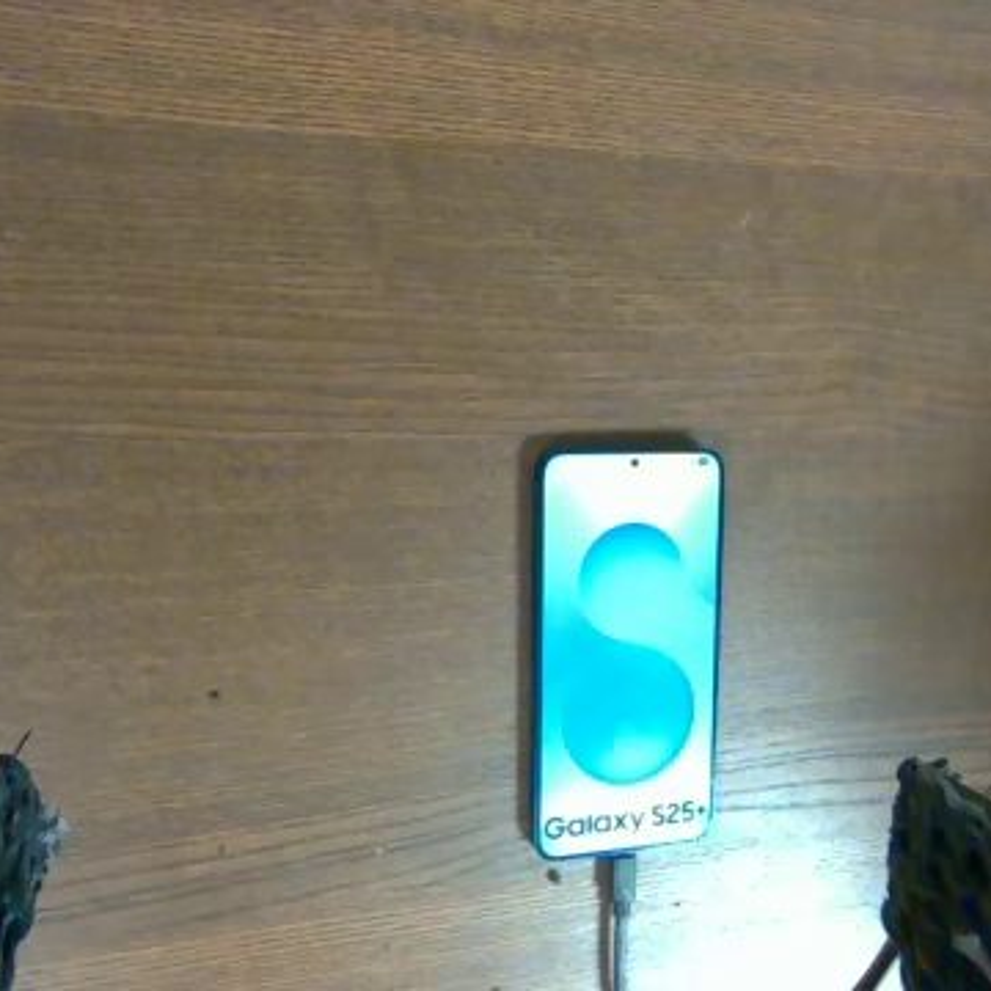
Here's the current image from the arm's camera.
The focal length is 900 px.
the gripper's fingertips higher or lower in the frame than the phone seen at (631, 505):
lower
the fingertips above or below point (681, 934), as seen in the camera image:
above
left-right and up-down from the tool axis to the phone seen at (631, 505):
right 2.2 in and down 3.1 in
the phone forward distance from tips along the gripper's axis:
9.1 in
